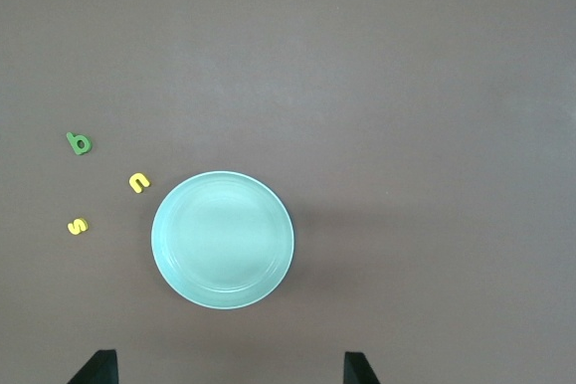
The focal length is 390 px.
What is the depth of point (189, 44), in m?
0.509
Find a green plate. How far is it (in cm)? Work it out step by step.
Position in the image: (223, 241)
Edge pixels: (151, 240), (294, 240)
Apparent size = 294 - 151 = 143 px
Physical size ≈ 20.0 cm
Distance from the camera = focal length × physical size / apparent size = 390 × 20.0 / 143 = 54.5 cm
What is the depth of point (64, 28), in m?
0.507
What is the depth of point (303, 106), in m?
0.523
